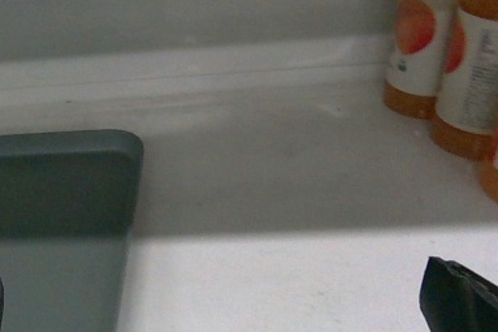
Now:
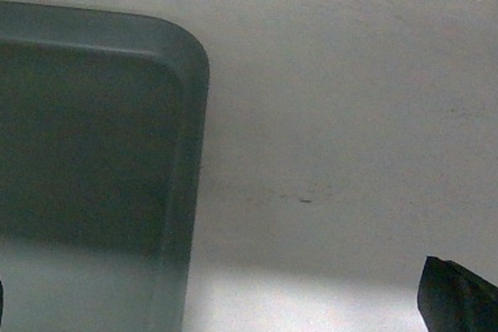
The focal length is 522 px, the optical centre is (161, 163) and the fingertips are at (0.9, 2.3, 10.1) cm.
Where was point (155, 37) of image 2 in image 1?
[114, 139]
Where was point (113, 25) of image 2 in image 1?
[91, 136]
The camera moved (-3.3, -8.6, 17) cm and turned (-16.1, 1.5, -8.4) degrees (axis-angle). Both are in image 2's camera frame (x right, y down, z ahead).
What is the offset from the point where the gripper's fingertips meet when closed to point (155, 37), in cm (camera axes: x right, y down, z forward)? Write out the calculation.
Match in image 1: (114, 139)
Lens distortion: small
With the camera's turn undone = (114, 139) rotated by (16.1, -1.5, 8.4) degrees = (113, -22)
Shift in y = -22 - 37 = -59 px
Pixels from centre = -22 - 163 = -185 px
Depth = (focal length * move down - pixels from centre * move ahead) / shift = (522 * (-8.6) - (-185) * 17) / (-59) = (-4489.2 - (-3145)) / (-59) = -1344.2 / (-59) = 22.8 cm
Right of the camera = (x - centre x) * depth / focal length = (155 - 161) * 22.8 / 522 = -0.3 cm
Down from the camera = (y - centre y) * depth / focal length = (37 - 163) * 22.8 / 522 = -5.5 cm
From the fingertips = (right, down, depth) - fingertips = (-0.3, -5.5, 22.8) - (0.9, 2.3, 10.1) = (-1.2, -7.8, 12.7) cm
Between the fingers? no
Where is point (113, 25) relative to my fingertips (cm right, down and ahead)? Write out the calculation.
Match in image 1: (91, 136)
Lens distortion: small
With the camera's turn undone = (91, 136) rotated by (16.1, -1.5, 8.4) degrees = (89, -29)
Shift in y = -29 - 25 = -54 px
Pixels from centre = -29 - 163 = -192 px
Depth = (focal length * move down - pixels from centre * move ahead) / shift = (522 * (-8.6) - (-192) * 17) / (-54) = (-4489.2 - (-3264)) / (-54) = -1225.2 / (-54) = 22.7 cm
Right of the camera = (x - centre x) * depth / focal length = (113 - 161) * 22.7 / 522 = -2.1 cm
Down from the camera = (y - centre y) * depth / focal length = (25 - 163) * 22.7 / 522 = -6.0 cm
From the fingertips = (right, down, depth) - fingertips = (-2.1, -6.0, 22.7) - (0.9, 2.3, 10.1) = (-3.0, -8.3, 12.6) cm
Between the fingers? no
